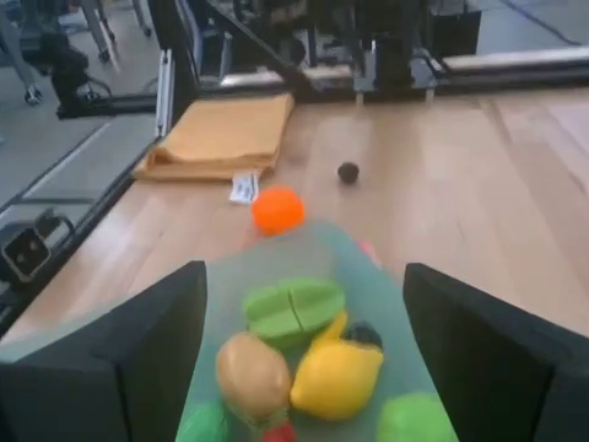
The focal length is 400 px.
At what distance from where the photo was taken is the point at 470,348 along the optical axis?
7.9 centimetres

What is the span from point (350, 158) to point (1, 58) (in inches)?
162.86

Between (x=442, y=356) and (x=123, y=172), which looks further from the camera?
(x=123, y=172)

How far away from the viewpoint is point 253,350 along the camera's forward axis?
10.01 inches

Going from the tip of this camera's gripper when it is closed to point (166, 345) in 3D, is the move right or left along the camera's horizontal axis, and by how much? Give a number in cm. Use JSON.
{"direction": "left", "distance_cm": 2.9}

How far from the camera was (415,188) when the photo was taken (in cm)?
44.0

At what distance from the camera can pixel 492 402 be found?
0.07 metres

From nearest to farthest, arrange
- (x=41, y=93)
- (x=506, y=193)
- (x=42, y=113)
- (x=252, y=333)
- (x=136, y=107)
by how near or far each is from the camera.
1. (x=252, y=333)
2. (x=506, y=193)
3. (x=136, y=107)
4. (x=42, y=113)
5. (x=41, y=93)

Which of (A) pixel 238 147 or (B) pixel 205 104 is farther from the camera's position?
(B) pixel 205 104

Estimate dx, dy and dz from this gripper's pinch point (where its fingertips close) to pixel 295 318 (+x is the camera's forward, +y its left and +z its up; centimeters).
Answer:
(16.6, 0.4, -5.0)

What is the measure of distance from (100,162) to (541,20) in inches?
152.18

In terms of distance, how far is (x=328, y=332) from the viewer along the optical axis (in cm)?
27.7

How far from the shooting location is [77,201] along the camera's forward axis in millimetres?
2021

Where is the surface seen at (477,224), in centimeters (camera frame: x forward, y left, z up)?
(38.4, -17.3, -0.3)

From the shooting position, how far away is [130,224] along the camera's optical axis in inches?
17.47

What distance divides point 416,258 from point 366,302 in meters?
0.10

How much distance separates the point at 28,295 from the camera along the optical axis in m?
0.36

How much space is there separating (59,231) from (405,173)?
39.9 centimetres

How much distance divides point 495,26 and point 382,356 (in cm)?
420.0

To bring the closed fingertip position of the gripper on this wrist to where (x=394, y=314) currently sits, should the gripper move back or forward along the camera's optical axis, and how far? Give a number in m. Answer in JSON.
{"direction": "forward", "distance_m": 0.161}

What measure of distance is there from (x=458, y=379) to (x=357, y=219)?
0.33m

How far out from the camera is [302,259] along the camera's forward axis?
1.091ft

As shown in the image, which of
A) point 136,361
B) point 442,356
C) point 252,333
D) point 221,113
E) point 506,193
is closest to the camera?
point 136,361

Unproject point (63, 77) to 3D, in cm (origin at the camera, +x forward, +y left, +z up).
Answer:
(70.5, 43.1, 26.6)

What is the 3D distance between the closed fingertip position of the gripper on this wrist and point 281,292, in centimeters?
17.9

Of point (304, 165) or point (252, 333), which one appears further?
point (304, 165)

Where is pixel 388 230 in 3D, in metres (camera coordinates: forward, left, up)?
(0.390, -0.090, -0.009)
